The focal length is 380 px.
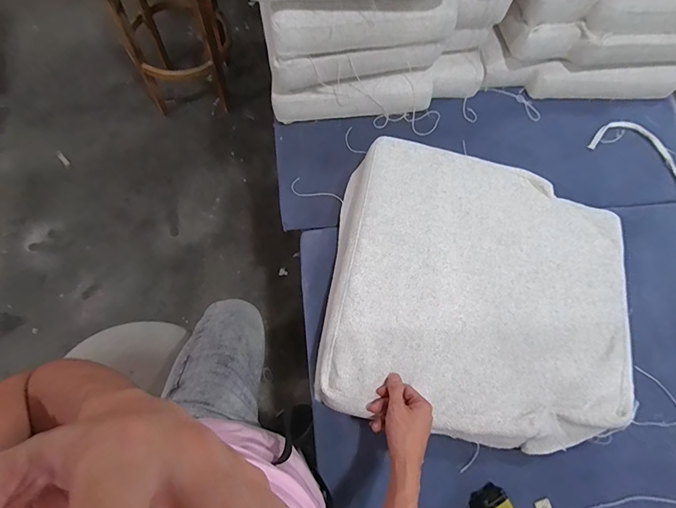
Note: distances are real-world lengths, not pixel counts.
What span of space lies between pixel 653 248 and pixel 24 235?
200.9cm

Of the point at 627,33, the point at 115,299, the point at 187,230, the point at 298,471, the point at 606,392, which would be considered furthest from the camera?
the point at 187,230

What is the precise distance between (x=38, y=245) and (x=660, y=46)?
2.012 metres

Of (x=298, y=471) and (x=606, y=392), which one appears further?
(x=606, y=392)

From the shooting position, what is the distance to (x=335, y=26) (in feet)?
2.257

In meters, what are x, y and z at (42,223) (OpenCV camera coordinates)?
(-1.179, -0.123, 1.473)

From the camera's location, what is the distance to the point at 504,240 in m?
0.707

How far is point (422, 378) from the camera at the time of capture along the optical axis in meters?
0.611

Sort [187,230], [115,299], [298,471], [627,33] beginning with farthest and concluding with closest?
[187,230] → [115,299] → [627,33] → [298,471]

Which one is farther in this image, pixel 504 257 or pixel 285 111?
pixel 285 111

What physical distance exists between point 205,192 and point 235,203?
5.75 inches

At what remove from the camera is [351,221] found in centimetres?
72.5

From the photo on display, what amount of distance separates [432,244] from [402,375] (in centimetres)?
23.7

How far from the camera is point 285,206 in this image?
81.0 cm

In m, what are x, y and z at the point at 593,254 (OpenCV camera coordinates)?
(0.466, 0.000, 0.712)

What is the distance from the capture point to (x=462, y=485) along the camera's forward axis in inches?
25.12

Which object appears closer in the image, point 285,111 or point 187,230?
point 285,111

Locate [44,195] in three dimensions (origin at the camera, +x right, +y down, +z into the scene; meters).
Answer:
(-1.203, -0.238, 1.516)

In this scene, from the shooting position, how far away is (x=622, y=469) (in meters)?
0.672

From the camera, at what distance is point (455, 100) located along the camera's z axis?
0.923 meters

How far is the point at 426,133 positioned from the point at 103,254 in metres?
1.282

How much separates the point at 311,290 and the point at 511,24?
72.4 cm

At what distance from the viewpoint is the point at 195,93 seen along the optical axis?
1749 mm
